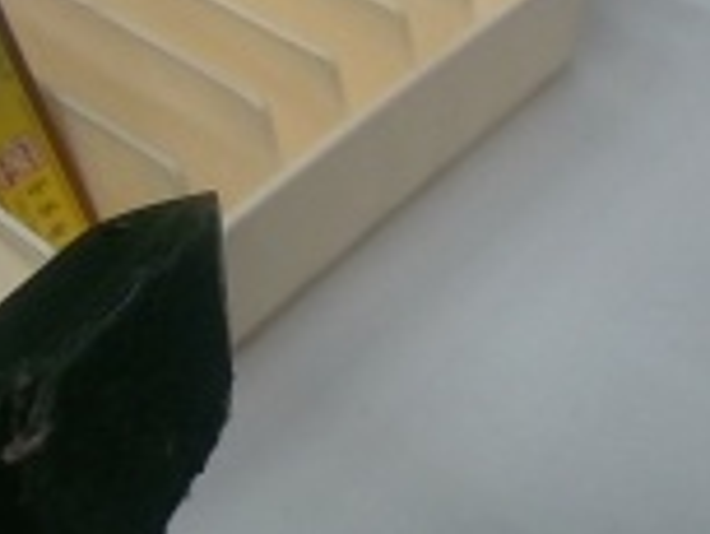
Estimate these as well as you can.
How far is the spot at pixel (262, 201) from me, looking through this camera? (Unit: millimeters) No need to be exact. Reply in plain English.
The range from the camera to the spot at pixel (262, 201) is 225 mm.
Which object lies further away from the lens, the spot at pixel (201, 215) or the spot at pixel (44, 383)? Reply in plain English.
Of the spot at pixel (201, 215) and the spot at pixel (44, 383), the more distant from the viewpoint is the spot at pixel (201, 215).
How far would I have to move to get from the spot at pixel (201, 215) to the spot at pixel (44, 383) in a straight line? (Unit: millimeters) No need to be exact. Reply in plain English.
The distance of the spot at pixel (201, 215) from the spot at pixel (44, 383) is about 26 mm.
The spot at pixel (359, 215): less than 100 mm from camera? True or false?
False.
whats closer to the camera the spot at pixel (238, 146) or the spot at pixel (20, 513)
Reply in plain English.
Of the spot at pixel (238, 146) and the spot at pixel (20, 513), the camera is closer to the spot at pixel (20, 513).
